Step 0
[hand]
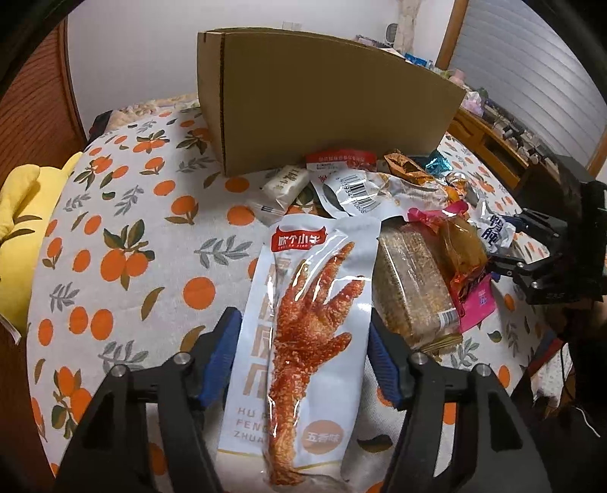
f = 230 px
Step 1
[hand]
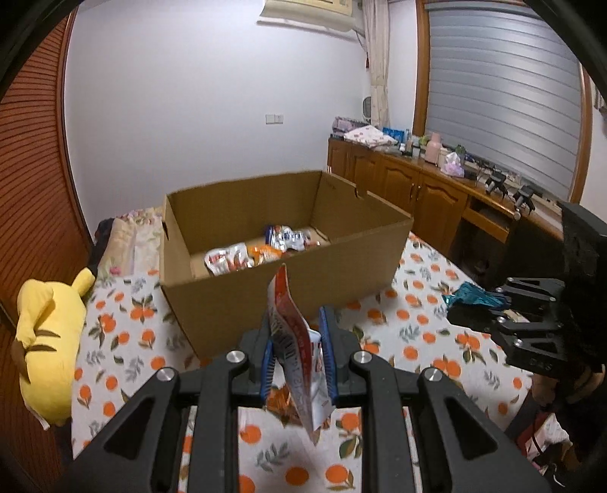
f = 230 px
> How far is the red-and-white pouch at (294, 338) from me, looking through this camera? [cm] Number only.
9.5
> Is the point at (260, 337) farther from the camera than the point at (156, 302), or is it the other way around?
point at (156, 302)
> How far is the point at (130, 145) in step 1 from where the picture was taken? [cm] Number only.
138.2
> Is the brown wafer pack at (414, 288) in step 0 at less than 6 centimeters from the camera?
no
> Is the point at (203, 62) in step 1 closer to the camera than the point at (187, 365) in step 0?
no
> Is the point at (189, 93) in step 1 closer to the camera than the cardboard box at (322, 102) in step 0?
no
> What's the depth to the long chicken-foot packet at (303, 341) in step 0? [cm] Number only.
10.1
